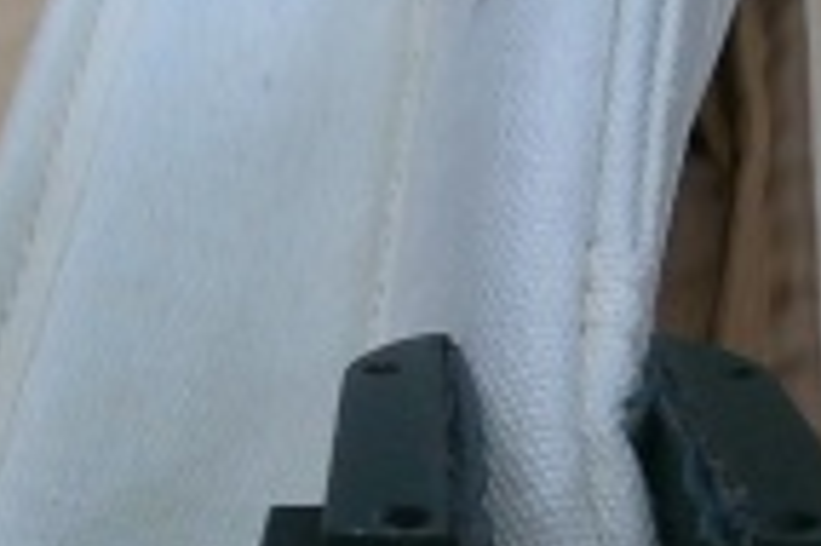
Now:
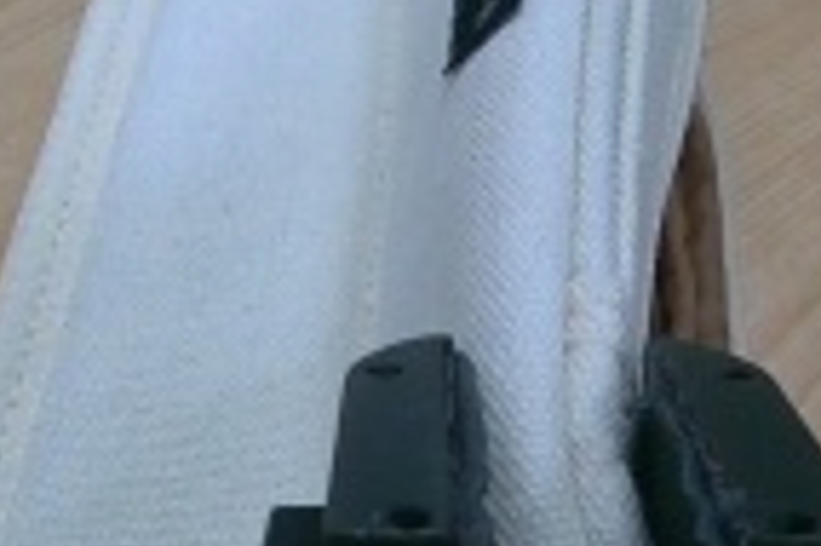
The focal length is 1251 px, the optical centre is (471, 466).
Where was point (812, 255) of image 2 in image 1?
out of view
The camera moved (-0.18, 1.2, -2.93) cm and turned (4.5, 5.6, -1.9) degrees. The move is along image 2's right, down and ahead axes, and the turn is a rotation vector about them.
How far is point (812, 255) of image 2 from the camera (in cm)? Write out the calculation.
Match in image 1: out of view, so can't triangulate
Depth ≈ 24.3 cm
